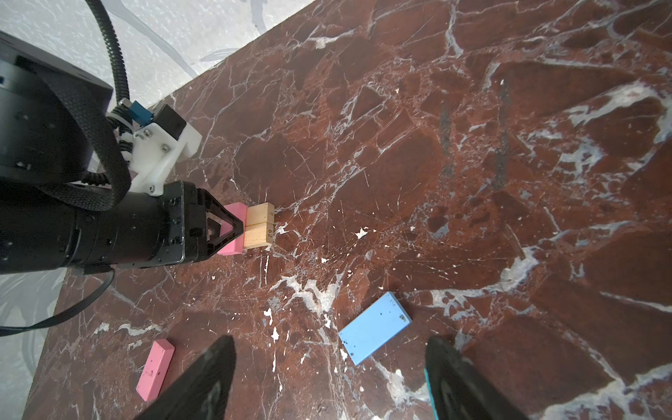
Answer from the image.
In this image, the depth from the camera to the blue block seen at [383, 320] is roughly 205 millimeters.
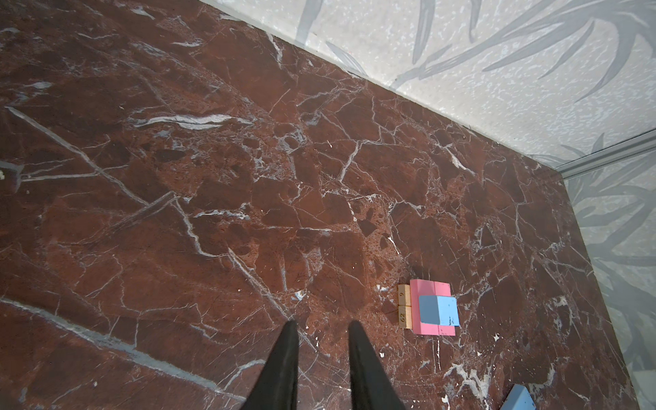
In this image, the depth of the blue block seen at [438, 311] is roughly 258 millimeters.
